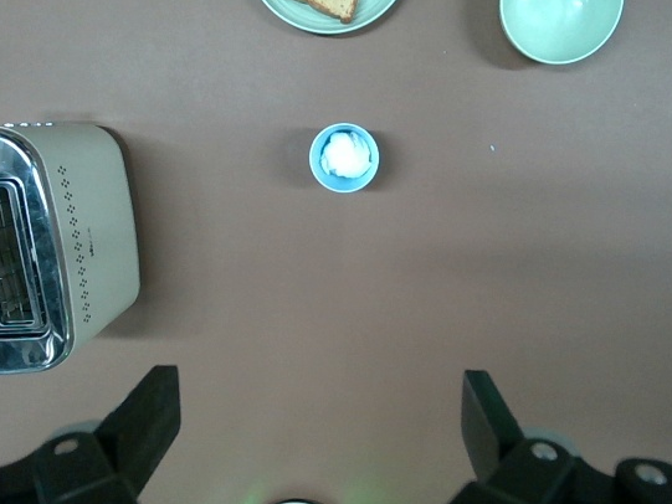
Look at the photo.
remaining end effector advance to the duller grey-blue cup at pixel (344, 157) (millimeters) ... 439
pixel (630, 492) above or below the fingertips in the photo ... below
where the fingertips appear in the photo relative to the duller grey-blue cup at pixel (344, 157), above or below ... below
